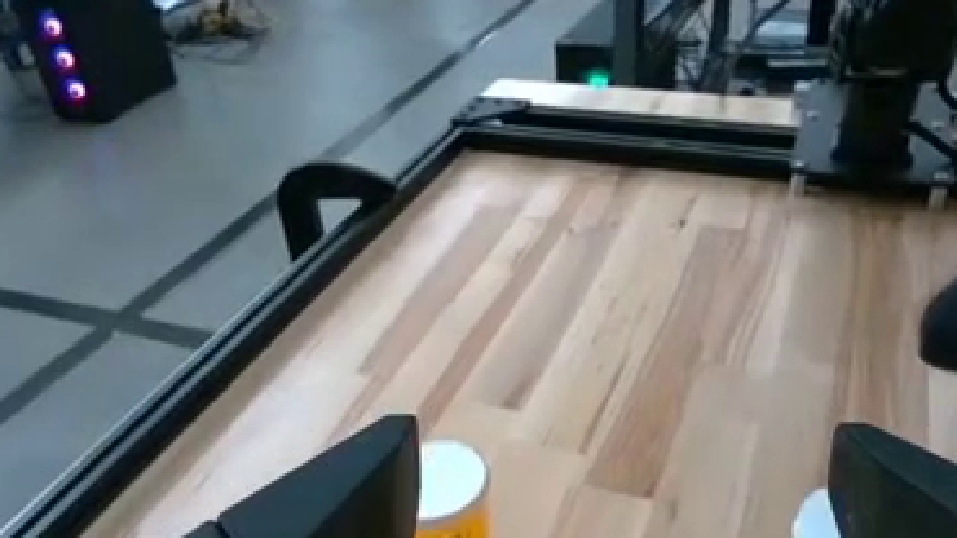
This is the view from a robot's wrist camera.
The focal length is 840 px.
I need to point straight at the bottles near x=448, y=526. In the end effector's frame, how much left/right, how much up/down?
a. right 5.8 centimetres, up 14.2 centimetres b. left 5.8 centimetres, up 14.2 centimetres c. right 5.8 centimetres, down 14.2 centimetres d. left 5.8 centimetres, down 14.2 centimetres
d. left 5.8 centimetres, down 14.2 centimetres
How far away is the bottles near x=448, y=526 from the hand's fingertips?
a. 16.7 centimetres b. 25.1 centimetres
b. 25.1 centimetres
